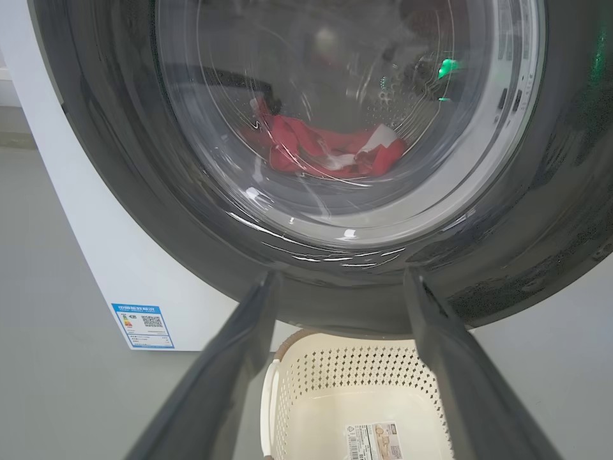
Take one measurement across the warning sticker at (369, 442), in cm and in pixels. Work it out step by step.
Real size ~ 7.1 cm
Edge pixels: (347, 445), (398, 440)
Size in the image = sqrt((398 - 347)**2 + (445 - 440)**2) = 51 px
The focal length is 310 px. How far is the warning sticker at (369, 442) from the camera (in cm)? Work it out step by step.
Depth = focal length * real size / size in the image = 310 * 7.1 / 51 = 43.2 cm
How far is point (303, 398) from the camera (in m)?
0.457
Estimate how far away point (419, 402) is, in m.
0.480
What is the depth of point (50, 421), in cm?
38.9
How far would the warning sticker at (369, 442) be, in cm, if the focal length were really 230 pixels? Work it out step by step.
Depth = focal length * real size / size in the image = 230 * 7.1 / 51 = 32.0 cm
